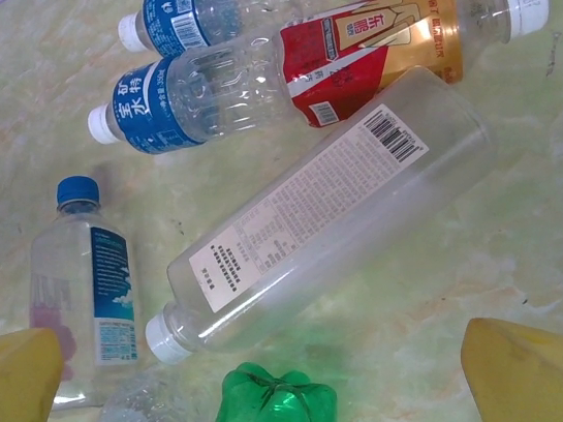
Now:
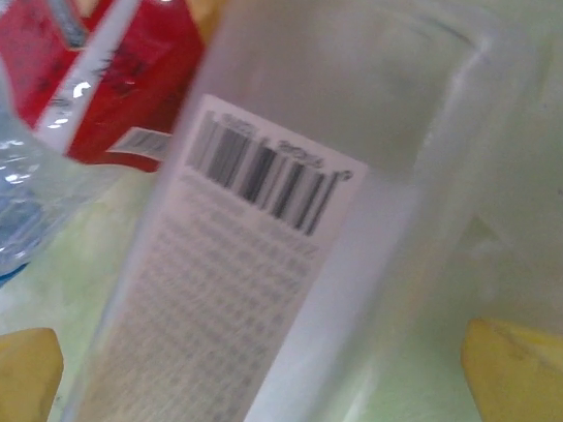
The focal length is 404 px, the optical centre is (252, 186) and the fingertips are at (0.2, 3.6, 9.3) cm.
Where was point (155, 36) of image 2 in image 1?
[364, 71]
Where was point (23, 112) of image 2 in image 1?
[288, 71]
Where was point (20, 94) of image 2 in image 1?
[290, 64]
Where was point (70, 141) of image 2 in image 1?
[299, 93]
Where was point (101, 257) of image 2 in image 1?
[247, 158]
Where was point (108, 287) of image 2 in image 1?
[244, 175]
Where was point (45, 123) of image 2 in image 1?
[295, 80]
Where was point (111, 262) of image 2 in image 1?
[252, 163]
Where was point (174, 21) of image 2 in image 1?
[375, 69]
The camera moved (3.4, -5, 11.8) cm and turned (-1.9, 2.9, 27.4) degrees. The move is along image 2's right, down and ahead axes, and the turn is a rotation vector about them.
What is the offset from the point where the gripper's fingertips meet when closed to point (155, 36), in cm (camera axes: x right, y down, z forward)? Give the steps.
In image 1: (364, 71)
Lens distortion: small
Without the rotation = (364, 71) rotated by (1.9, -2.9, -27.4) degrees = (276, 24)
Shift in x = 276 - 155 = 121 px
Pixels from centre = 276 - 252 = 24 px
Depth = (focal length * move right - pixels from centre * move ahead) / shift = (404 * 3.4 - 24 * 11.8) / 121 = (1373.6 - 283.2) / 121 = 1090.4 / 121 = 9.0 cm
Right of the camera = (x - centre x) * depth / focal length = (155 - 252) * 9.0 / 404 = -2.2 cm
Down from the camera = (y - centre y) * depth / focal length = (36 - 186) * 9.0 / 404 = -3.3 cm
From the fingertips = (right, down, depth) - fingertips = (-2.2, -3.3, 9.0) - (0.2, 3.6, 9.3) = (-2.4, -6.9, -0.3) cm
Between the fingers? no
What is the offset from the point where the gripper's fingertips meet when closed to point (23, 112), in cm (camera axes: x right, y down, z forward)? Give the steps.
In image 1: (288, 71)
Lens distortion: small
Without the rotation = (288, 71) rotated by (1.9, -2.9, -27.4) degrees = (208, 58)
Shift in x = 208 - 23 = 185 px
Pixels from centre = 208 - 252 = -44 px
Depth = (focal length * move right - pixels from centre * move ahead) / shift = (404 * 3.4 - (-44) * 11.8) / 185 = (1373.6 - (-519.2)) / 185 = 1892.8 / 185 = 10.2 cm
Right of the camera = (x - centre x) * depth / focal length = (23 - 252) * 10.2 / 404 = -5.8 cm
Down from the camera = (y - centre y) * depth / focal length = (112 - 186) * 10.2 / 404 = -1.9 cm
From the fingertips = (right, down, depth) - fingertips = (-5.8, -1.9, 10.2) - (0.2, 3.6, 9.3) = (-6.0, -5.5, 0.9) cm
Between the fingers? no
